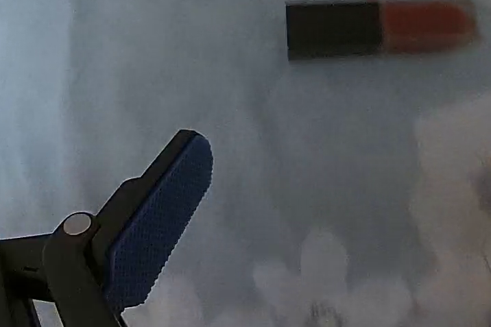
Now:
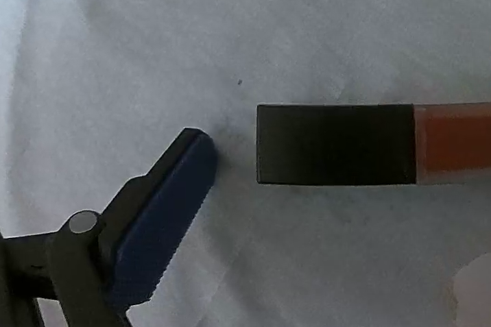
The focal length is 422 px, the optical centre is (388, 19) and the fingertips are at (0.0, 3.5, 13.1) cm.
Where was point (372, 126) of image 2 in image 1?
[355, 15]
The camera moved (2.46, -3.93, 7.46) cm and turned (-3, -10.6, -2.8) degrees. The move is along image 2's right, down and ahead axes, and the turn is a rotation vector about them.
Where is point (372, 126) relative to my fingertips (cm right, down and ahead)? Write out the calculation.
Same point in image 1: (355, 15)
Lens distortion: small
With the camera's turn undone = (355, 15) rotated by (3, 10.6, 2.8) degrees = (434, -7)
Shift in y = -7 − 126 = -133 px
Pixels from centre = -7 − 19 = -26 px
Depth = (focal length × move down − pixels from centre × move ahead) / shift = (422 × (-3.93) − (-26) × 7.46) / (-133) = (-1658.46 − (-193.96)) / (-133) = -1464.5 / (-133) = 11.0 cm
Right of the camera = (x − centre x) × depth / focal length = (372 − 388) × 11.0 / 422 = -0.4 cm
Down from the camera = (y − centre y) × depth / focal length = (126 − 19) × 11.0 / 422 = 2.8 cm
From the fingertips = (right, down, depth) − fingertips = (-0.4, 2.8, 11.0) − (0.0, 3.5, 13.1) = (-0.4, -0.7, -2.1) cm
Would the fingertips close on that exact spot? maybe
